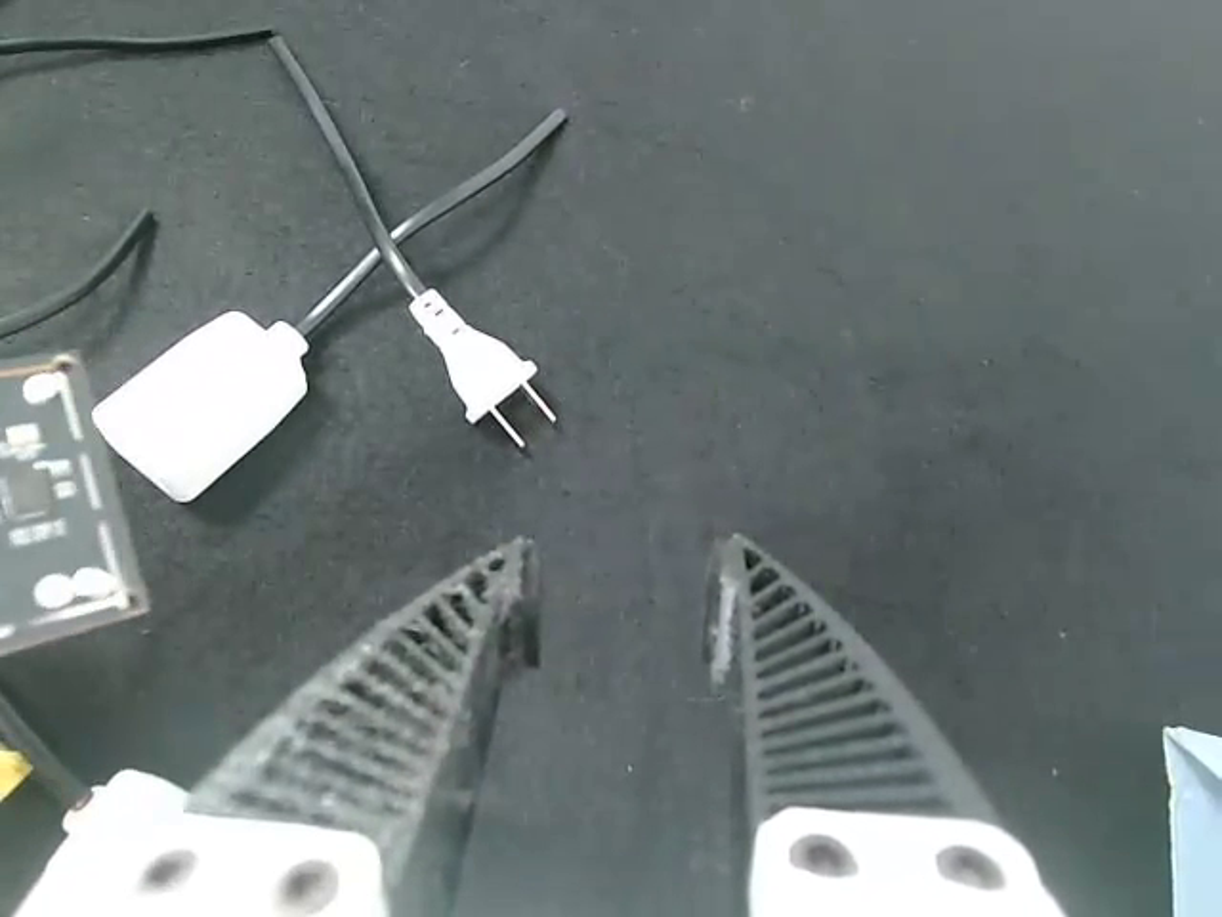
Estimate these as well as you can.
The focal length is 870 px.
Q: Compute the real length of the white plug near (201,405). Answer in mm. Digits only.
A: 57
Q: Estimate the white plug near (201,405)'s real width, not how big it looks in the image. Answer in mm. Digits only.
A: 32
Q: Report the depth value at the white plug near (201,405). Answer in mm. Digits only.
A: 227
